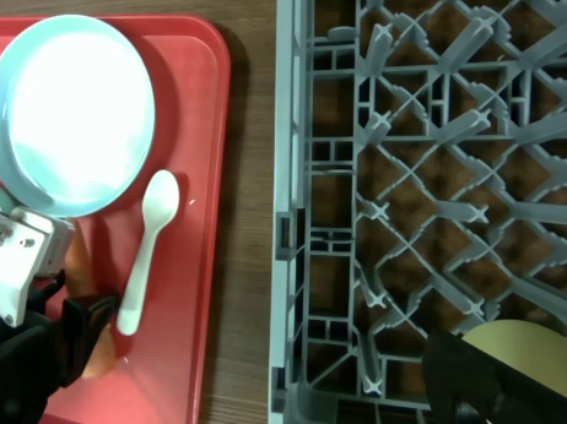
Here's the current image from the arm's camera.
Prompt: If this photo were mirrored left to right, would the part of the grey rack at pixel (404, 234) end up on the right half?
Response: no

Prompt: Would the test x < width / 2 evaluate to true for the grey rack at pixel (404, 234)?
Response: no

